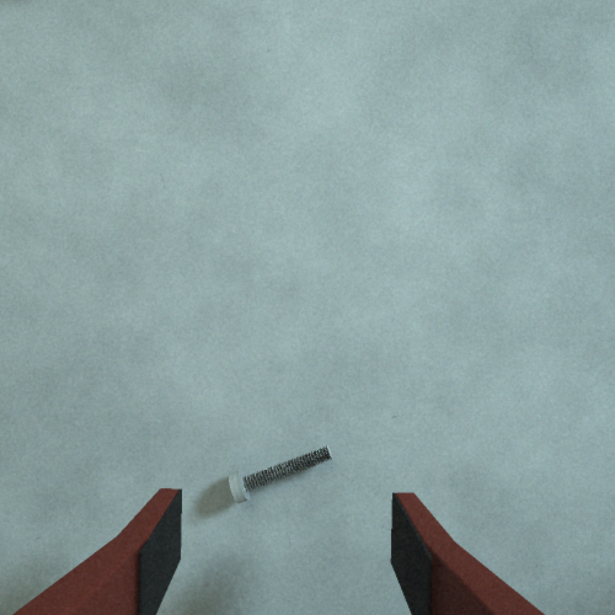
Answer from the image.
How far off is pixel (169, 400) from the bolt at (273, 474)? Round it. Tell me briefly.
Approximately 2 inches.
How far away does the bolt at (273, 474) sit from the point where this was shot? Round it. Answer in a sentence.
The bolt at (273, 474) sits about 6 inches away.
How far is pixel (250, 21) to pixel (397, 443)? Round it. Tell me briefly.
About 7 inches.
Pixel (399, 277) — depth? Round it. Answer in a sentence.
It's roughly 7 inches from the lens.
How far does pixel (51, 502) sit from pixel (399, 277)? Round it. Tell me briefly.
Around 7 inches, point to point.
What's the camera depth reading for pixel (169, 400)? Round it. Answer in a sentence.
Pixel (169, 400) sits about 7 inches away.
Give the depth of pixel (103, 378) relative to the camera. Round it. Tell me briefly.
7 inches or so.
